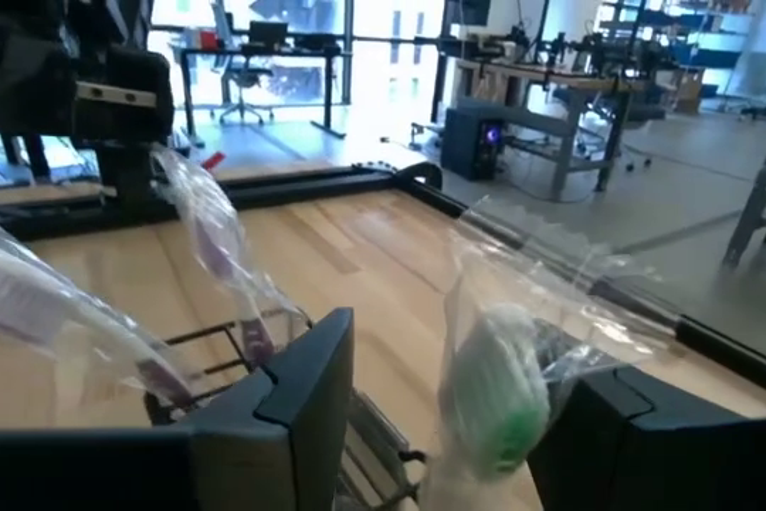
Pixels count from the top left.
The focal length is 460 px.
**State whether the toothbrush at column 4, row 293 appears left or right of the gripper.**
left

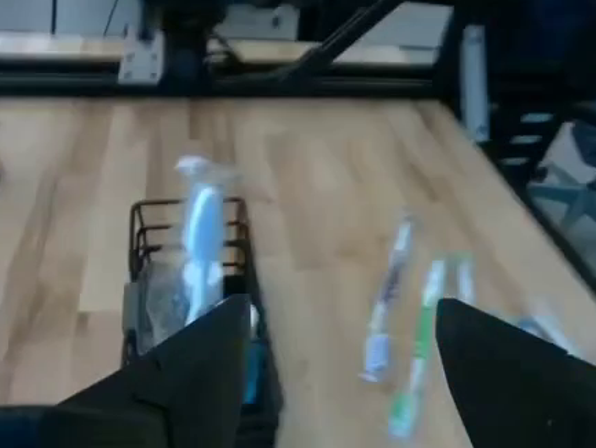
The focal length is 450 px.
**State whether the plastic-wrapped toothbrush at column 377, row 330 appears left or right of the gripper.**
right

